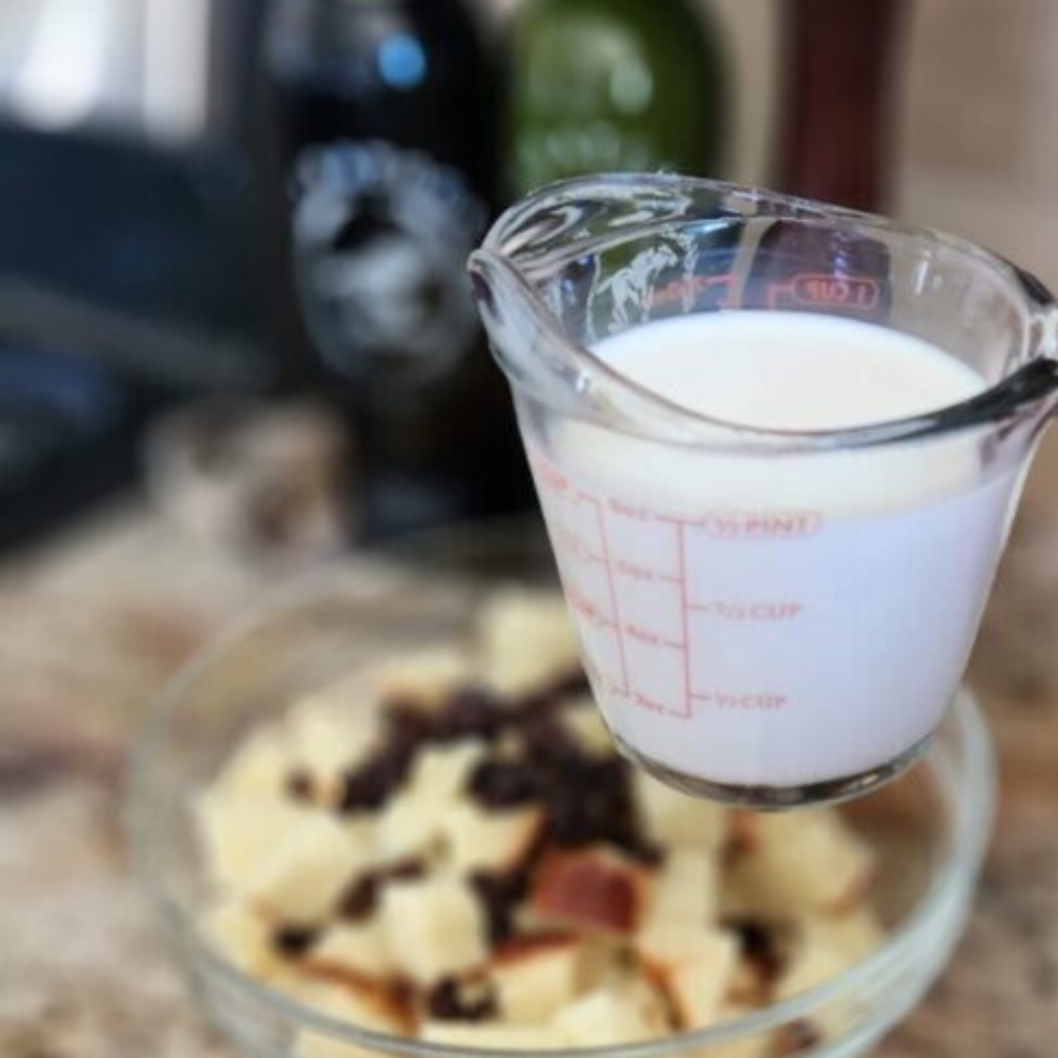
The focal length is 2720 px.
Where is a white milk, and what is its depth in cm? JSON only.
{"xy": [774, 548], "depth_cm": 42.6}
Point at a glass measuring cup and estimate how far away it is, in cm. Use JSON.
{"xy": [772, 522], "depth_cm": 42.2}
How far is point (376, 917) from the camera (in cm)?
59.9
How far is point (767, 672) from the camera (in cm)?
44.6
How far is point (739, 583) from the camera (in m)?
0.43
